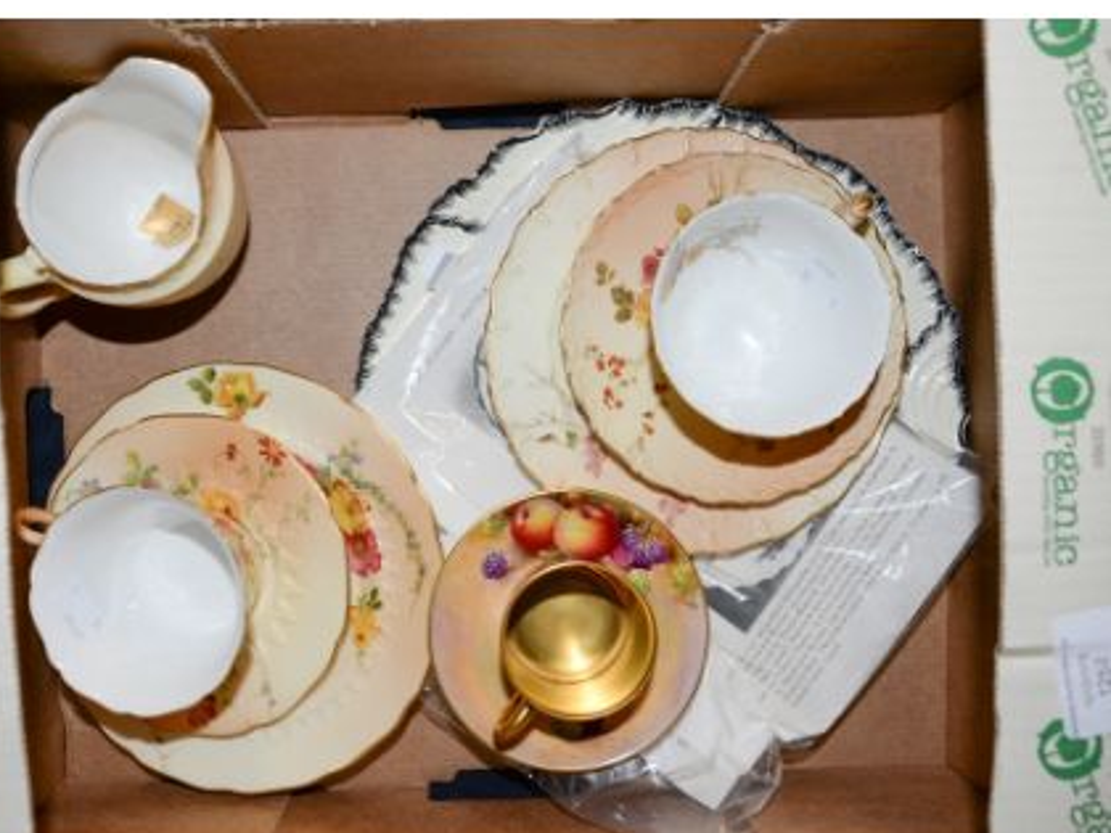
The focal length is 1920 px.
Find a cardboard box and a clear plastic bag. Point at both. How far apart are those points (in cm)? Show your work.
Cardboard box: at (334, 284), depth: about 81.9 cm
Clear plastic bag: at (752, 593), depth: about 79.3 cm
Offset in the image plane: about 21.8 cm
Depth offset = 81.9 - 79.3 = 2.6 cm
Distance = sqrt(offset in the image plane^2 + depth offset^2) = sqrt(21.8^2 + 2.6^2) = 22.0 cm
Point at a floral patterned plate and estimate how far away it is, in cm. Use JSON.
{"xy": [371, 564], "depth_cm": 77.2}
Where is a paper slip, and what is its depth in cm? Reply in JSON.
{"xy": [823, 614], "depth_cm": 79.3}
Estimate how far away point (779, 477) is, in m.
0.760
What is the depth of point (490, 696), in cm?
75.7
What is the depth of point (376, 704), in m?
0.768
